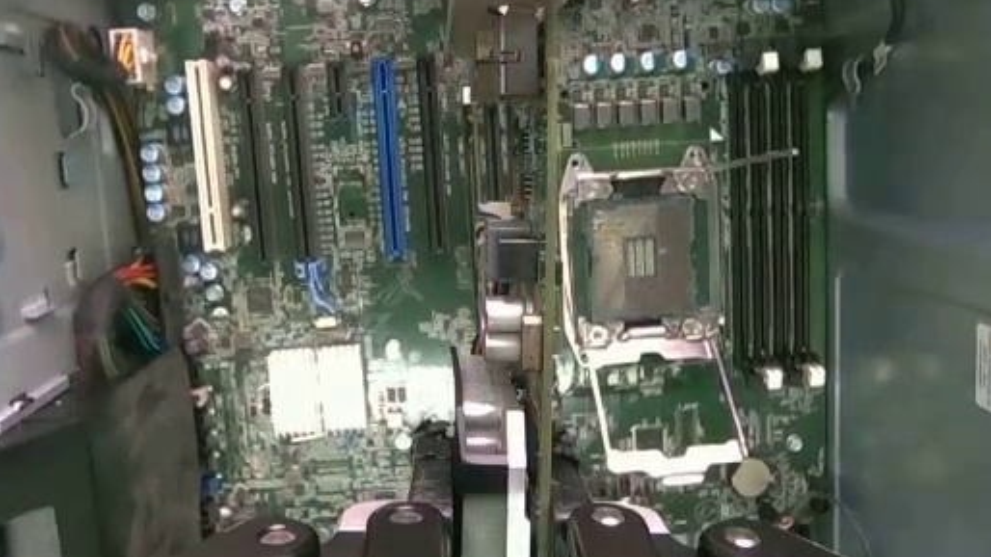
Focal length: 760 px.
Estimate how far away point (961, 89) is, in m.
0.259
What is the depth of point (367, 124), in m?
0.351
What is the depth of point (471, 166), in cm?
35.3
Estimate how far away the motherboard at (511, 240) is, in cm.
36.0
